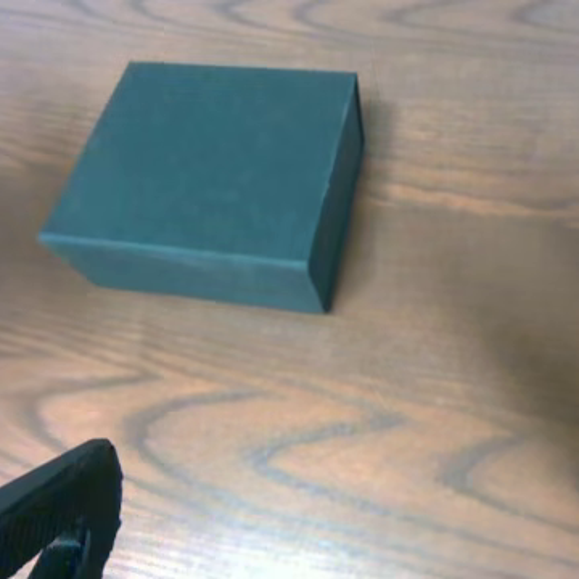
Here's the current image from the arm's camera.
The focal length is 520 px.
How far apart sideways are the gripper tips and the box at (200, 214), and in what direction in centimetres? Format: JSON Positive means right.
Answer:
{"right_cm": -11.7}
How far forward of the tool tip is the box, along the tool axis in centimetres? Format: JSON
Answer:
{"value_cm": 27.9}
